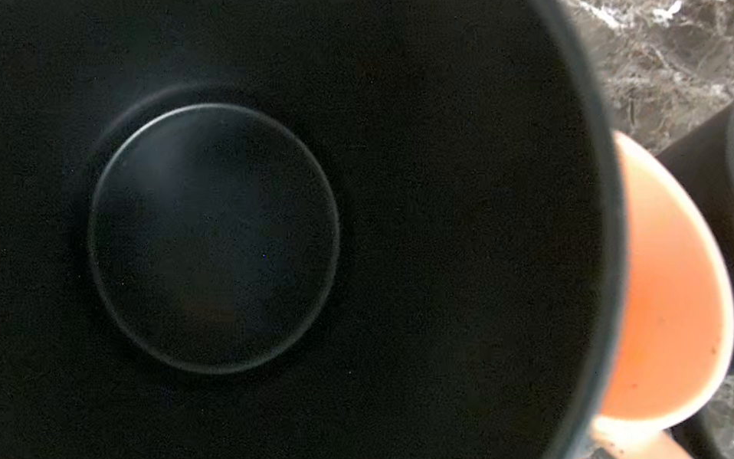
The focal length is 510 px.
Query: Tell me the distance from the viewpoint to the surface at (716, 211). I need it in cm. Number only.
Result: 18.9
Query: How long would a straight line from the surface at (601, 65) to the surface at (644, 398) be, in cm? Number only.
Result: 22.9
Query: In terms of distance from the camera, by what margin does the surface at (601, 65) exceed the surface at (726, 197), in cm? Number only.
Result: 16.0
Query: does the surface at (642, 343) sit further than 8 centimeters away from the lens
Reply YES or NO.
Result: YES.
